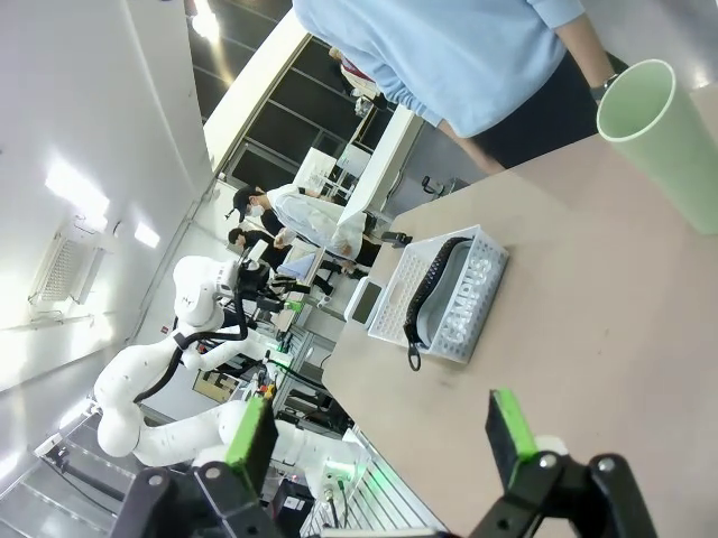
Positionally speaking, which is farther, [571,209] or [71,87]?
[71,87]

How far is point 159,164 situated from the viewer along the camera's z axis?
388.6 centimetres

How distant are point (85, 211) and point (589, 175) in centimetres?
344.1

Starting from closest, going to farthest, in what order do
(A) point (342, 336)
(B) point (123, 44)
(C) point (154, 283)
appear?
(A) point (342, 336) → (B) point (123, 44) → (C) point (154, 283)

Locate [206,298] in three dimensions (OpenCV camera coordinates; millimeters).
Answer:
(-377, 49, 944)

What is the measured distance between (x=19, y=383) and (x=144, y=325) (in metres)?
2.70

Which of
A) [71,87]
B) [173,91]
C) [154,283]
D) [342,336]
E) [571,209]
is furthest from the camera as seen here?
[154,283]

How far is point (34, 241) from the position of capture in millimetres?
2199

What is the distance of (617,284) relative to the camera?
0.38m

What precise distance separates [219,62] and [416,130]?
12.387ft

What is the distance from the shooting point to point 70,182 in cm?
235.1

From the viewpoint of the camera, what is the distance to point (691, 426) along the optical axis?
0.23 metres

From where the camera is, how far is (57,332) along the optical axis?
116.52 inches

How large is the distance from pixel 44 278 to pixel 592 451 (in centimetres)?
336.7

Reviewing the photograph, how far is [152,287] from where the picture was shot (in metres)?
5.23

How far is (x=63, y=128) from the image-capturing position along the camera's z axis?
203.4 centimetres

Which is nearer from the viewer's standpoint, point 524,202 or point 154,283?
point 524,202

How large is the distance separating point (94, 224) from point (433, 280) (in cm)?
343.1

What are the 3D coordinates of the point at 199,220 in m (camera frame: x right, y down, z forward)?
(-2.329, -0.847, 5.480)

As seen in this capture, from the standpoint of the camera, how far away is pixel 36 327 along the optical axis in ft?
8.19

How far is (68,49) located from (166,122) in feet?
6.29

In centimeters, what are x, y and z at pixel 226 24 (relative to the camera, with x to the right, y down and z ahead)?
(-168.9, -321.3, 418.4)

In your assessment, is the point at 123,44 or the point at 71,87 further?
the point at 123,44
